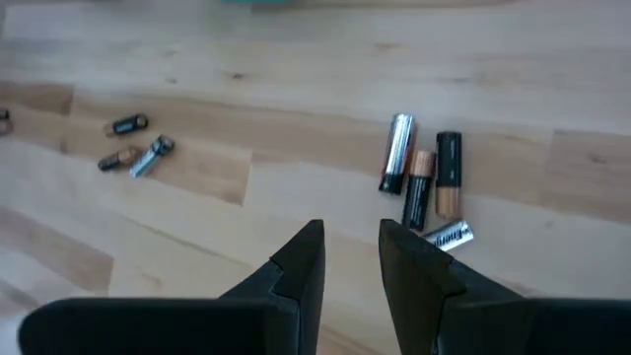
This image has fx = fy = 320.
- What's the distance to the surface at x=69, y=218 from the camera position (metres)? Number only.
= 0.357
- The surface at x=4, y=305 from the surface at x=69, y=218, distance (metres)? Number only.
= 0.180
- Does the gap between the lens and the surface at x=280, y=157 exceed 0.54 meters?
= Nope
